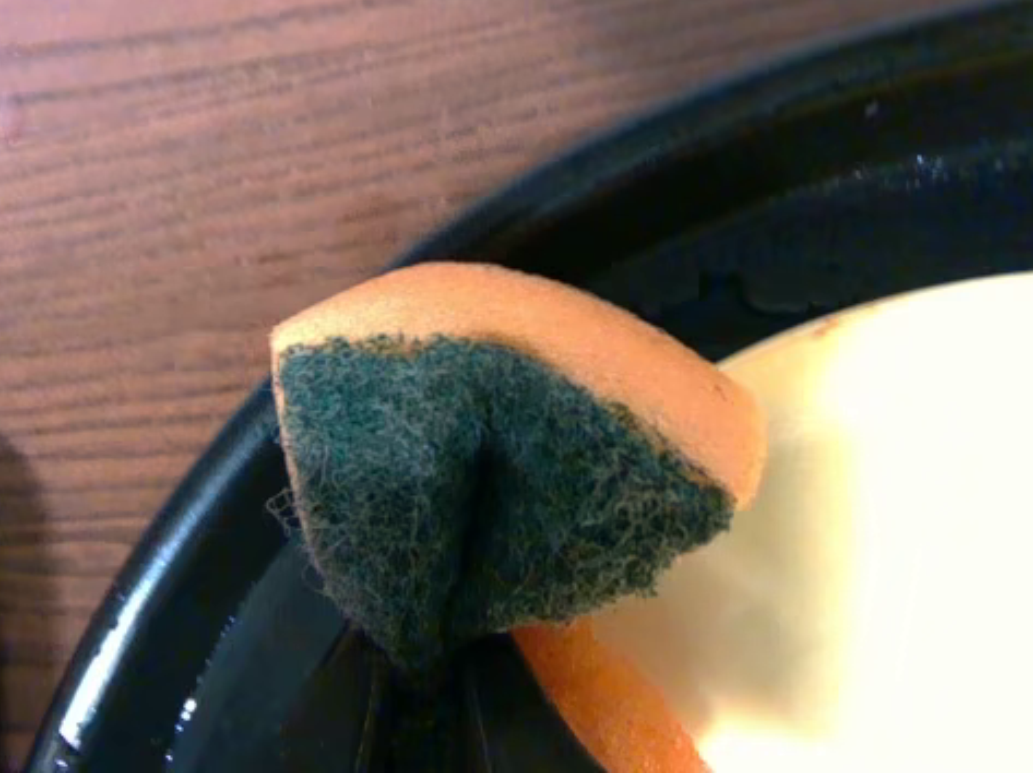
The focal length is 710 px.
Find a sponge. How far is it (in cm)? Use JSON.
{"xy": [523, 446], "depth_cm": 7.3}
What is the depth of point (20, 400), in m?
0.16
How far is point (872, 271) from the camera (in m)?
0.11
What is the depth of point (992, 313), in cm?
10.2
